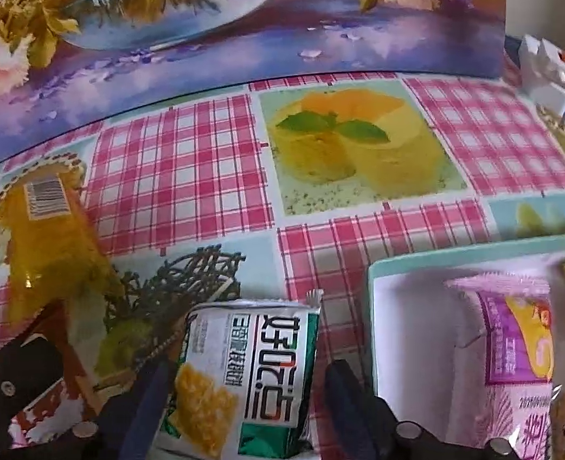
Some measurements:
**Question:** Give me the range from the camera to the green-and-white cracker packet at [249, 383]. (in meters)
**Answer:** 0.112

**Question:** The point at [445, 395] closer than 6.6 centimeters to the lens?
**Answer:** No

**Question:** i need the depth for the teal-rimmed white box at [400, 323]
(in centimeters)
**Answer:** 14.0

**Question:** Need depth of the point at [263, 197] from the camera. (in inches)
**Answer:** 7.3

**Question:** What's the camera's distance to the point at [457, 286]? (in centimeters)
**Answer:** 11.6

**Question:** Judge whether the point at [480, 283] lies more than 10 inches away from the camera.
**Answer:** No

